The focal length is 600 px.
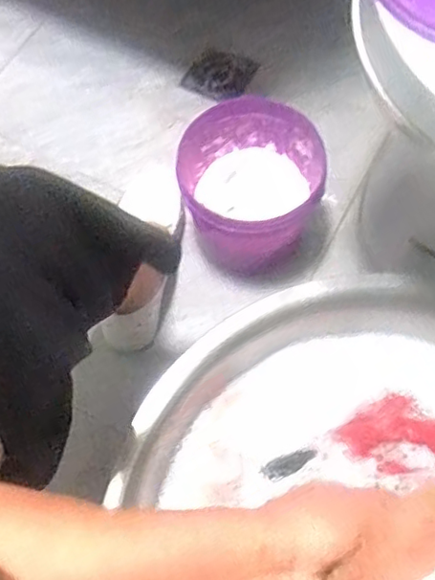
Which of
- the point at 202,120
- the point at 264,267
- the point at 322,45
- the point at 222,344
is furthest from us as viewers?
the point at 322,45

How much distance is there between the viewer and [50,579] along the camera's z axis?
1.029 feet

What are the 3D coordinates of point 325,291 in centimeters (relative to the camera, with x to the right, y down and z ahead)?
(11.5, 0.2, 64.3)

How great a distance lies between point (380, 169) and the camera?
838 millimetres

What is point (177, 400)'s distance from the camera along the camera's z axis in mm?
620

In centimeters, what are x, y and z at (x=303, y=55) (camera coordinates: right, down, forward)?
(13.7, -37.3, 96.6)

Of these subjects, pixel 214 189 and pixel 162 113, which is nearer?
pixel 214 189

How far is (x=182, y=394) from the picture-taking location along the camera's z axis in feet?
2.04

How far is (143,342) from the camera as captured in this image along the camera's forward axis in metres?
0.79

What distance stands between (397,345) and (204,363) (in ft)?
0.76

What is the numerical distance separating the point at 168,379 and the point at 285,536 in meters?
0.28

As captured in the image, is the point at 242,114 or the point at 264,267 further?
the point at 264,267

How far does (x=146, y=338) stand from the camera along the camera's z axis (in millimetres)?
792

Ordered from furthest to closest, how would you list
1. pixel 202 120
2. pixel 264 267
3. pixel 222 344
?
pixel 264 267, pixel 202 120, pixel 222 344

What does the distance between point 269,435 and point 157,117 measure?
1.798 ft

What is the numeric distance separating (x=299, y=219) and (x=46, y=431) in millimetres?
407

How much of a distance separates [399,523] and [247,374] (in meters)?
0.34

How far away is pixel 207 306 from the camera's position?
81.2 cm

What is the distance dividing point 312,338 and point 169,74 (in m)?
0.54

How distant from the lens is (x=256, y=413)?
2.221 feet

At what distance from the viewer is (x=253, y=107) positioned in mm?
752

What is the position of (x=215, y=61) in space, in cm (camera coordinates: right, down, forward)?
(-0.3, -37.3, 98.9)

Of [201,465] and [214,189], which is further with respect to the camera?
[214,189]
